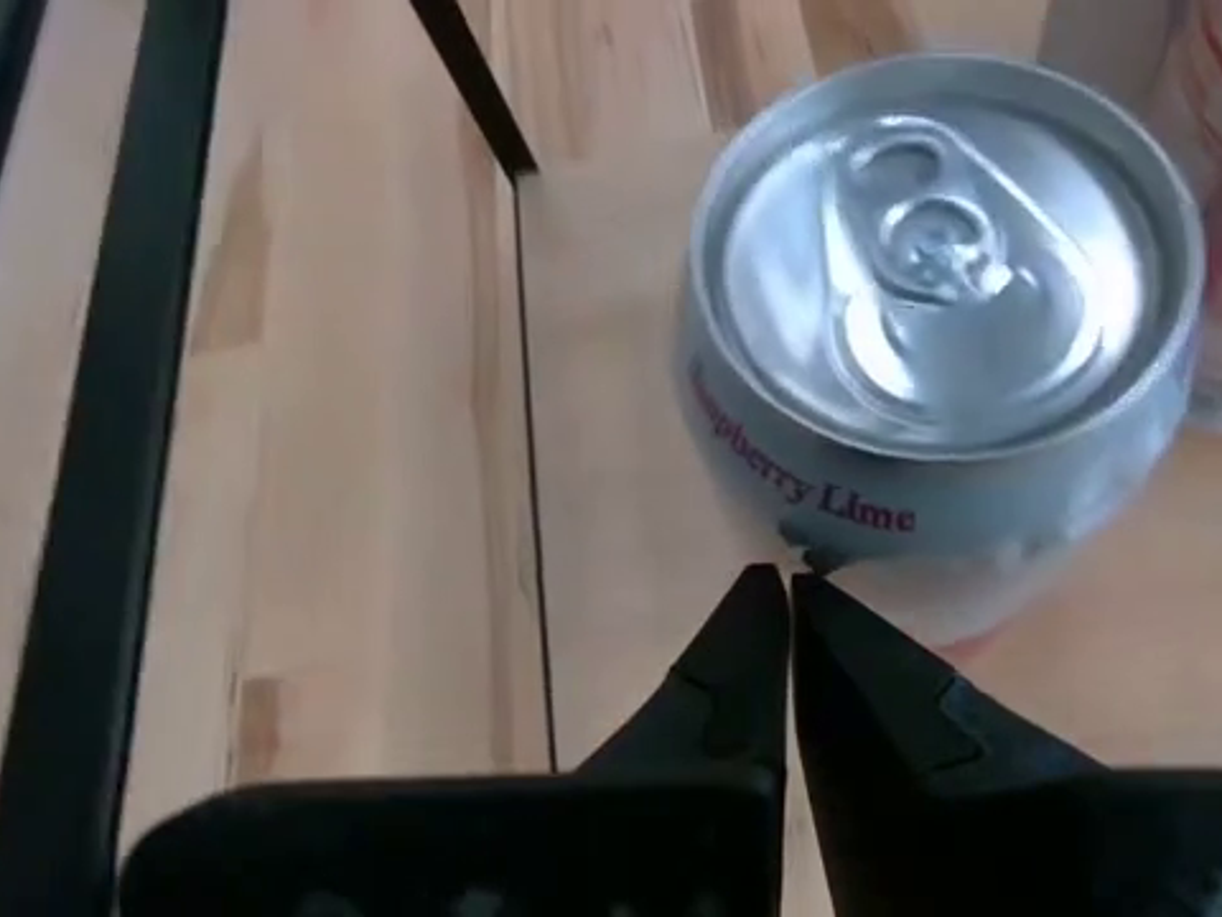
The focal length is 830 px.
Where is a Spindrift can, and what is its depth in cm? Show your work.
Location: (945, 284)
Opposite edges: (751, 500), (1131, 120)
Apparent size = √((1131 - 751)² + (500 - 120)²) = 537 px
Real size ≈ 6.6 cm
Distance from the camera = focal length × real size / apparent size = 830 × 6.6 / 537 = 10.2 cm
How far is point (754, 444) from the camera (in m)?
0.098
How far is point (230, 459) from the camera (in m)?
0.291
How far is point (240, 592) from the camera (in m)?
0.271
